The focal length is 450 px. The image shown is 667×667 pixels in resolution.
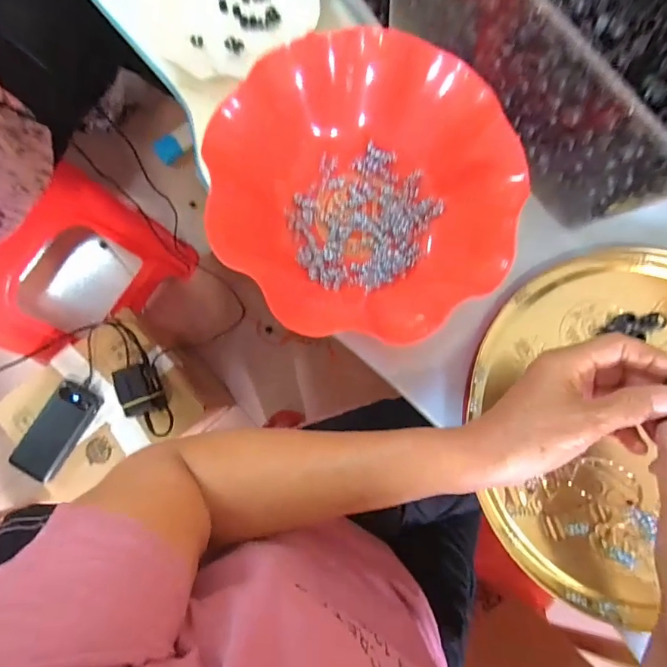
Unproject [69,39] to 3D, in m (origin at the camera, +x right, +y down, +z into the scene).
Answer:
(-0.346, -0.385, 0.596)

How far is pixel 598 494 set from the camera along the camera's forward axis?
356mm

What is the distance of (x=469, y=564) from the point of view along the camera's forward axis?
19.95 inches

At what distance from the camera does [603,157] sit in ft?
1.002

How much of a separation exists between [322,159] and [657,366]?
0.952 ft

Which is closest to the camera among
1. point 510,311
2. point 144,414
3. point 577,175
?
point 577,175

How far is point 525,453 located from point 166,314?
85.5 centimetres

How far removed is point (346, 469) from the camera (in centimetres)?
29.1

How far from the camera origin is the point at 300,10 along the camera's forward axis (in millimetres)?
475

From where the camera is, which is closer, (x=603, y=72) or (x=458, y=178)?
(x=603, y=72)

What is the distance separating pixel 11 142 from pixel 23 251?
0.205m

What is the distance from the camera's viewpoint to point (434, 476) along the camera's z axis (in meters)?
0.289

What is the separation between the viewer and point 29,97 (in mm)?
597

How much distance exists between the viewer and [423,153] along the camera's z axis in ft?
1.230

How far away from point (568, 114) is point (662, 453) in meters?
0.231

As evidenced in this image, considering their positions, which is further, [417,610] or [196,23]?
[196,23]

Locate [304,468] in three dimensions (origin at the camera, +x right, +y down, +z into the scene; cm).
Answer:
(-1.9, 9.0, 29.5)

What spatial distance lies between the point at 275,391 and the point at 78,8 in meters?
0.744

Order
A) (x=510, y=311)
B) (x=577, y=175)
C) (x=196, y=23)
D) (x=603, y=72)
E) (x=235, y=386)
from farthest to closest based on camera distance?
(x=235, y=386)
(x=196, y=23)
(x=510, y=311)
(x=577, y=175)
(x=603, y=72)

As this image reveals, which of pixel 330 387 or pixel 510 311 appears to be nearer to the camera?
pixel 510 311

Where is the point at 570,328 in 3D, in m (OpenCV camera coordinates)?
(0.201, -0.004, 0.376)

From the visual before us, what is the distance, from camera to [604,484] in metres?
0.357

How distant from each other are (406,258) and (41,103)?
56.5 centimetres
